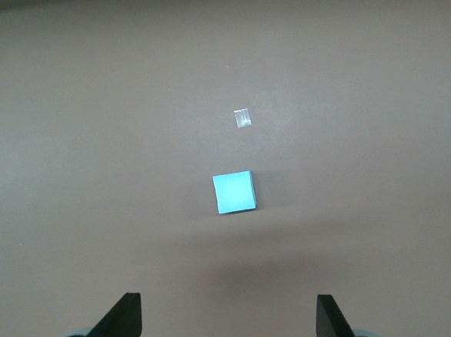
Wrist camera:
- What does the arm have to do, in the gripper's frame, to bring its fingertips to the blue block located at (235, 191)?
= left 1.2 centimetres / up 2.8 centimetres / forward 31.5 centimetres
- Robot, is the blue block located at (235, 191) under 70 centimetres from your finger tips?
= yep
